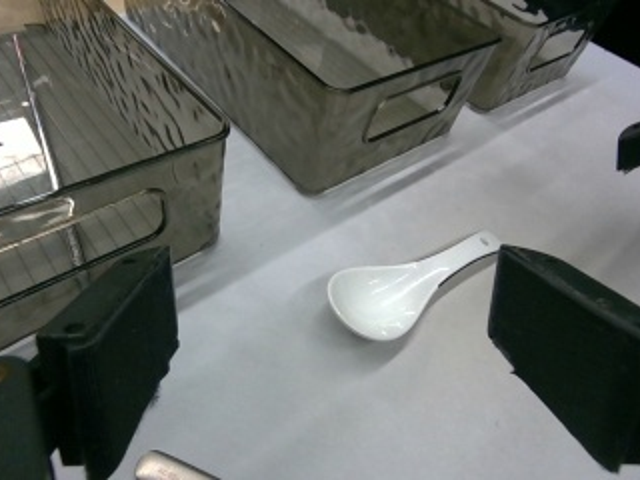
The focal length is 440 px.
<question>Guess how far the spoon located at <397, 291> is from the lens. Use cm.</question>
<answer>23.7 cm</answer>
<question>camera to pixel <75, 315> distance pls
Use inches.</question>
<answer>2.6 in</answer>
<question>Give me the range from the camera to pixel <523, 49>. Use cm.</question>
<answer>32.9 cm</answer>
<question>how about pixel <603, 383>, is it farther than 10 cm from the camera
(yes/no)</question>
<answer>no</answer>
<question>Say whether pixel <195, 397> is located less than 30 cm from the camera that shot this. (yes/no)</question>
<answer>yes</answer>
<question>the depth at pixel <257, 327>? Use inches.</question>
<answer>8.3 in</answer>
